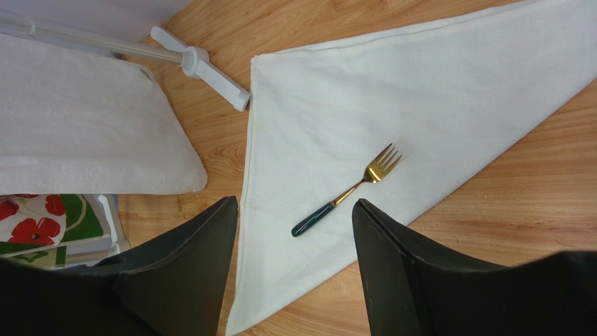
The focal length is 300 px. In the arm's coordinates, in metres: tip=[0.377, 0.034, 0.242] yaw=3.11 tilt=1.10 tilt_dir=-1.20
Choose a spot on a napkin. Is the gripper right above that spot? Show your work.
Napkin: at (420, 98)
Spot straight below the gripper: (423, 195)
Error right in the image ~ 0.003 m
Error up in the image ~ 0.106 m
Image right, in the arm's axes = (cos(yaw), sin(yaw)) = (cos(3.11), sin(3.11)) = (-1.000, 0.032)
Image up, in the arm's axes = (-sin(yaw), cos(yaw)) = (-0.032, -1.000)
Move = error right * image right + error up * image up = 0.003 * (-1.000, 0.032) + 0.106 * (-0.032, -1.000) = (-0.006, -0.106) m
New position = tip + move = (0.377, 0.034) + (-0.006, -0.106) = (0.371, -0.072) m
Length of the move = sqrt((-0.006)**2 + (-0.106)**2) = 0.106 m
Lined up (within 0.02 m)? 0.106 >= 0.02, so no
